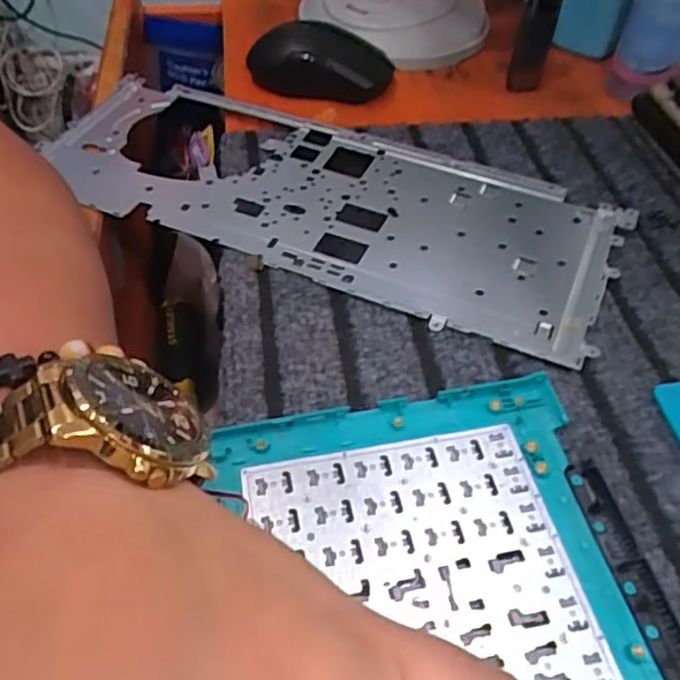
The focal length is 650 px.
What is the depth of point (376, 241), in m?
0.376
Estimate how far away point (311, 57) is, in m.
0.455
